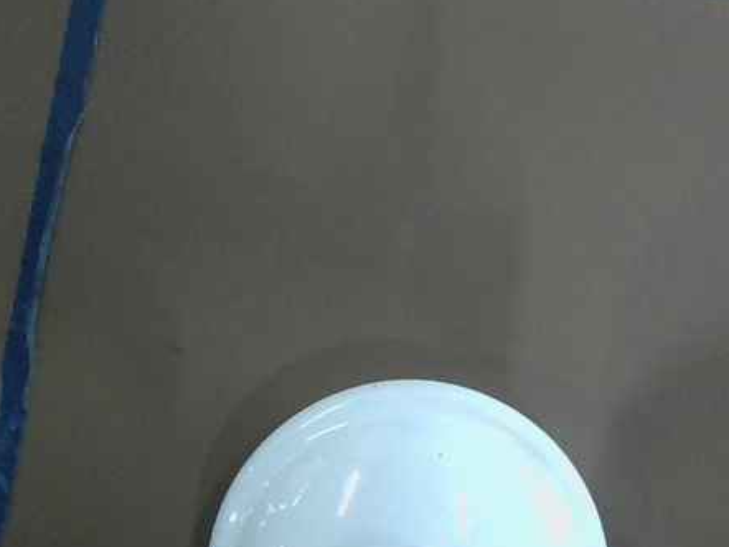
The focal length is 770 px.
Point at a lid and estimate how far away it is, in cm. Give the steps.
Position in the image: (408, 509)
Edges: (223, 502), (591, 502)
Size in the image = 591 - 223 = 368 px
True size ≈ 9.8 cm
Distance = focal length · true size / size in the image = 770 · 9.8 / 368 = 20.5 cm
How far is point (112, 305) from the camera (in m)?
0.214
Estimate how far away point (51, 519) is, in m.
0.213
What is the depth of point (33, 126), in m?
0.214
